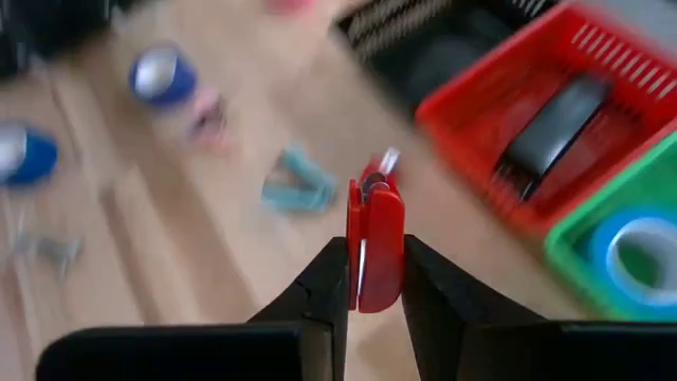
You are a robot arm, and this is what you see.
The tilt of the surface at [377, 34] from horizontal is 80 degrees.
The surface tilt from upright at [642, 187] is 88 degrees.
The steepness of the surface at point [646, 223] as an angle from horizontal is 14 degrees.
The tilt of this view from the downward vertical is 25 degrees.
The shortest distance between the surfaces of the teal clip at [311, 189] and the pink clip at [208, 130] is 5.7 centimetres.
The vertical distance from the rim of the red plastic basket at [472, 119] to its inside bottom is 5.4 centimetres.
